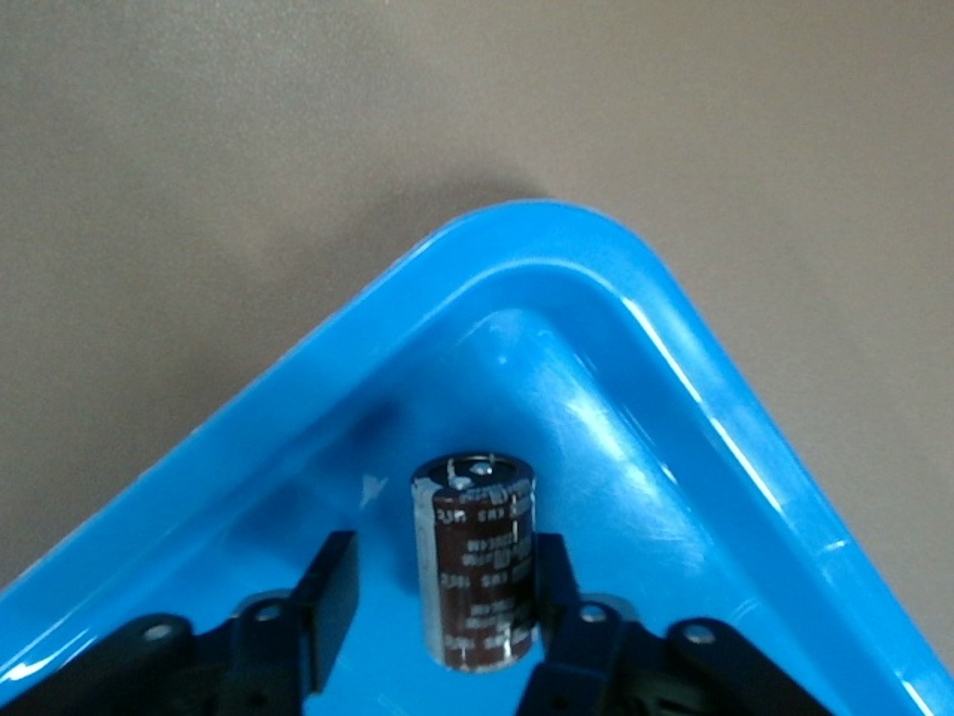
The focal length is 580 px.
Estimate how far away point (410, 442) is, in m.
0.150
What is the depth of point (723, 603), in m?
0.169
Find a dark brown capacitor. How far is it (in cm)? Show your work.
Location: (477, 560)
Opposite edges: (472, 453), (478, 671)
Apparent size = sqrt((478 - 472)^2 + (671 - 453)^2) = 218 px
Actual size ≈ 5.1 cm
Distance from the camera = focal length * actual size / apparent size = 580 * 5.1 / 218 = 13.6 cm
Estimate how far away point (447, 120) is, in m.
0.140
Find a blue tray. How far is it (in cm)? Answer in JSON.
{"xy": [520, 254], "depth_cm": 11.5}
